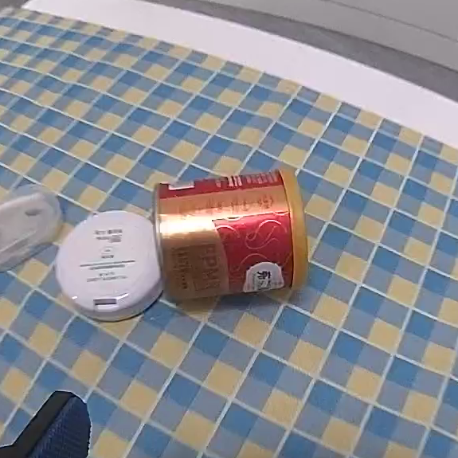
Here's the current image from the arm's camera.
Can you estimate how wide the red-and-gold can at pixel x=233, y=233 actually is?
6.1 centimetres.
